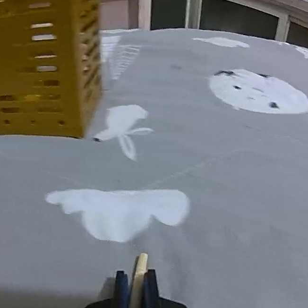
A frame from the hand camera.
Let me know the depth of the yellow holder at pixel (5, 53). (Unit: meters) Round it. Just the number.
0.17
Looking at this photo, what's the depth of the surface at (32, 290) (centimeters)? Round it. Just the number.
12
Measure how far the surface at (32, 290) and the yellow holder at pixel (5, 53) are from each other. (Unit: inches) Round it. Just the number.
6
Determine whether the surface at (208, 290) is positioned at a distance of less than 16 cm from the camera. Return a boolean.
True
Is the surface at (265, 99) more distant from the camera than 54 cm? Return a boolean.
False
